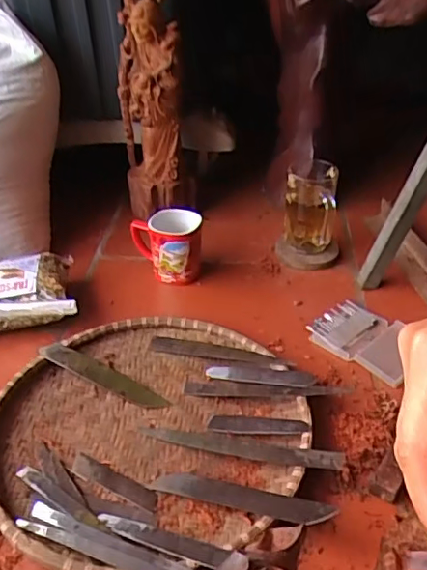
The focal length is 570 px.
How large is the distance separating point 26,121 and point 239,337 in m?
0.471

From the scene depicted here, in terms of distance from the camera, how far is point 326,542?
51.3 cm

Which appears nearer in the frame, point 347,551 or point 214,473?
point 347,551

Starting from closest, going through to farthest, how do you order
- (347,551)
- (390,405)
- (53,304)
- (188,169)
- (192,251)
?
(347,551), (390,405), (53,304), (192,251), (188,169)

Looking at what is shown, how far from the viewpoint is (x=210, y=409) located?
2.113ft

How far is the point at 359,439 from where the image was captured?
0.606m

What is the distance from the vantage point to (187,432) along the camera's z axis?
61.2cm

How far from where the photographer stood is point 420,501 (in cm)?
21.8

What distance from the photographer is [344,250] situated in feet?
3.037

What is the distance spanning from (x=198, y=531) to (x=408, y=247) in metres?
0.529

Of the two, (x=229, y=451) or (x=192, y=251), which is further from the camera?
(x=192, y=251)

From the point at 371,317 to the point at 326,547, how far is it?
0.343 m

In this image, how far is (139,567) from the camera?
46.8 centimetres

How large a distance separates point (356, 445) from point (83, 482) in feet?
0.938

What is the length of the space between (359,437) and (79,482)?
0.297m

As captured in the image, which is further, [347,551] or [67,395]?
[67,395]

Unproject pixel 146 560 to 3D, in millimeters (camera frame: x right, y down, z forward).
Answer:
(-56, 231, 472)

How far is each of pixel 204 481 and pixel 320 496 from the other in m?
0.115

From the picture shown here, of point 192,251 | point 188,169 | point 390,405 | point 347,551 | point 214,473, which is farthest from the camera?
point 188,169

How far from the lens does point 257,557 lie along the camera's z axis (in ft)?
0.943

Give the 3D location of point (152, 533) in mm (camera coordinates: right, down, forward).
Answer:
(-55, 223, 506)

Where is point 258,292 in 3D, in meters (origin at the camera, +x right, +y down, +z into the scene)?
(0.066, 0.011, 0.837)

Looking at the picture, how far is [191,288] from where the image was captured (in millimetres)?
836
